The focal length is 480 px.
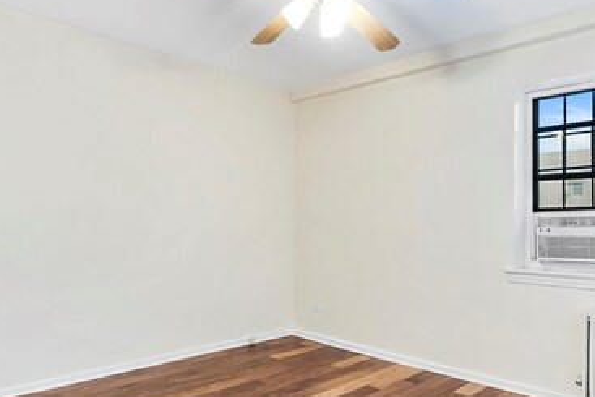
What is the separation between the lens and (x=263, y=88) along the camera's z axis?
484 centimetres

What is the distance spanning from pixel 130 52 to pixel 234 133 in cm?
110

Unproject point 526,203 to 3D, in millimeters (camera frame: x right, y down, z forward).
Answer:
(1668, 40, 3353)

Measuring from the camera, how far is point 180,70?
13.9 ft

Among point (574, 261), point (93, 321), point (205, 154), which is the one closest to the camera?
point (574, 261)

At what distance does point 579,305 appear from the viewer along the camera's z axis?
2912mm

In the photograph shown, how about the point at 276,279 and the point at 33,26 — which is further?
the point at 276,279

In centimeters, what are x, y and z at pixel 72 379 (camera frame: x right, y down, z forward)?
(-163, 133, 348)

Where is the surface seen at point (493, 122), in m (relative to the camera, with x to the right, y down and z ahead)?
(1.44, -0.55, 3.44)

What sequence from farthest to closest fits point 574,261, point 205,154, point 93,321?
point 205,154 > point 93,321 > point 574,261

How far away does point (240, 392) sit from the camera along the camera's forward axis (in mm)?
3228

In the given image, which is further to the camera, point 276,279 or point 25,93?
point 276,279

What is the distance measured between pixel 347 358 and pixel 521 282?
1614mm

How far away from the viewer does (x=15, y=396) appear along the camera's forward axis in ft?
10.5

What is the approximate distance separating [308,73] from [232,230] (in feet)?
5.31

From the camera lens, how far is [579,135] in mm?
3217

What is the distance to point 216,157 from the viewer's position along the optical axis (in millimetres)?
4444

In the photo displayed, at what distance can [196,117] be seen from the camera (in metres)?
4.33

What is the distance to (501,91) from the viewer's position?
11.2 ft

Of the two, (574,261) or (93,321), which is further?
(93,321)

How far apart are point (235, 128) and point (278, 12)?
1.51 m

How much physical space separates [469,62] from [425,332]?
2.14 meters

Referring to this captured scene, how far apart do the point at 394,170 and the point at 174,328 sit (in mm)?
2327
